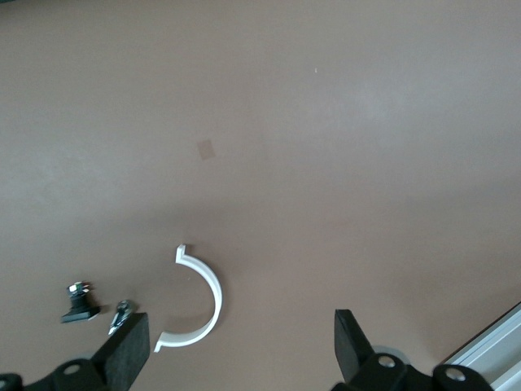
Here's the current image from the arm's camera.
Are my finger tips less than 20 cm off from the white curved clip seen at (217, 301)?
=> no
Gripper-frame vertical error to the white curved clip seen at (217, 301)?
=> 14.4 cm down
